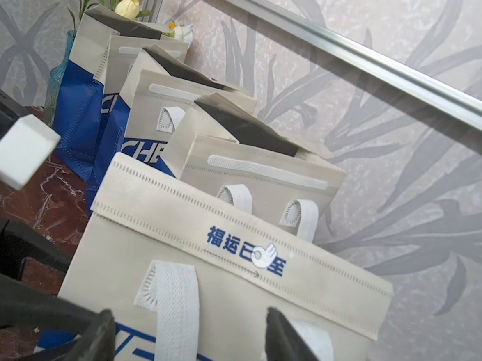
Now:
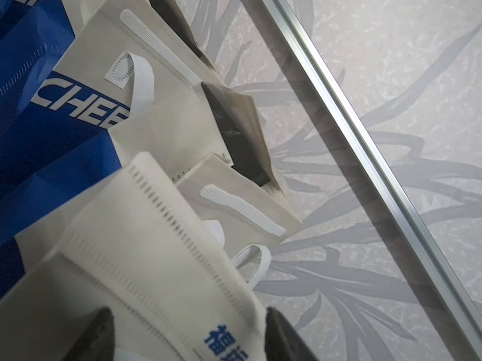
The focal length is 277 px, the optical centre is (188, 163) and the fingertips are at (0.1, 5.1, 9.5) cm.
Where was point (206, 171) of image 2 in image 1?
[200, 146]
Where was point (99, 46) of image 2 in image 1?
[145, 112]
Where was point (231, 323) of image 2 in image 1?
[220, 224]
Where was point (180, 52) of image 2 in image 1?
[199, 91]
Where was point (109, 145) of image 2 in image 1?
[164, 165]
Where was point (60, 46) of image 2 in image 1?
[129, 124]
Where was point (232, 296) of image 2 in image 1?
[216, 210]
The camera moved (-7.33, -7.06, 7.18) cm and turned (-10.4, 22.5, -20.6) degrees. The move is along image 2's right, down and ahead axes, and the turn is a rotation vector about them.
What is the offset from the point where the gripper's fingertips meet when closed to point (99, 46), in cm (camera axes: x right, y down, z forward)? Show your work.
Match in image 1: (145, 112)
Lens distortion: small
Corrected for the turn = (145, 112) rotated by (10.4, -22.5, 20.6) degrees = (52, 10)
Shift in x = 52 - 99 = -47 px
Pixels from centre = 52 - 188 = -136 px
Depth = (focal length × move right - pixels from centre × move ahead) / shift = (277 × (-7.33) - (-136) × 7.18) / (-47) = (-2030.41 - (-976.48)) / (-47) = -1053.93 / (-47) = 22.4 cm
Right of the camera ≈ -7.1 cm
Down from the camera ≈ -8.7 cm
From the fingertips = (right, down, depth) - fingertips = (-7.1, -8.7, 22.4) - (0.1, 5.1, 9.5) = (-7.2, -13.8, 12.9) cm
Between the fingers? no
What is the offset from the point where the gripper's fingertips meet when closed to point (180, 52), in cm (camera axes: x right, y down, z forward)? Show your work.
Match in image 1: (199, 91)
Lens distortion: small
Corrected for the turn = (199, 91) rotated by (10.4, -22.5, 20.6) degrees = (124, 19)
Shift in x = 124 - 180 = -56 px
Pixels from centre = 124 - 188 = -64 px
Depth = (focal length × move right - pixels from centre × move ahead) / shift = (277 × (-7.33) - (-64) × 7.18) / (-56) = (-2030.41 - (-459.52)) / (-56) = -1570.89 / (-56) = 28.1 cm
Right of the camera ≈ -0.8 cm
Down from the camera ≈ -10.4 cm
From the fingertips = (right, down, depth) - fingertips = (-0.8, -10.4, 28.1) - (0.1, 5.1, 9.5) = (-0.9, -15.5, 18.6) cm
Between the fingers? no
